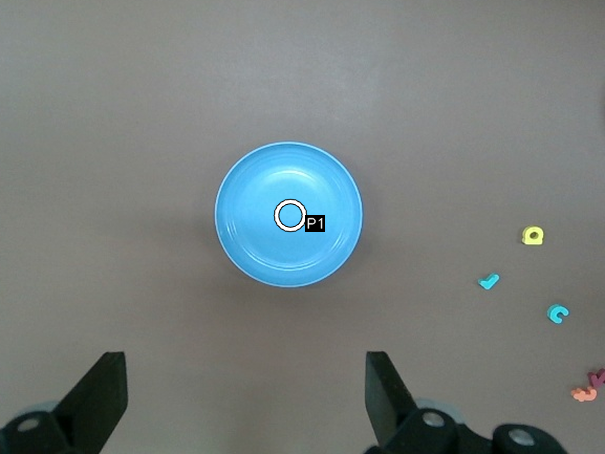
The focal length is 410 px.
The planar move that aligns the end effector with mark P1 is 3.3 centimetres to the right and 1.5 centimetres up.
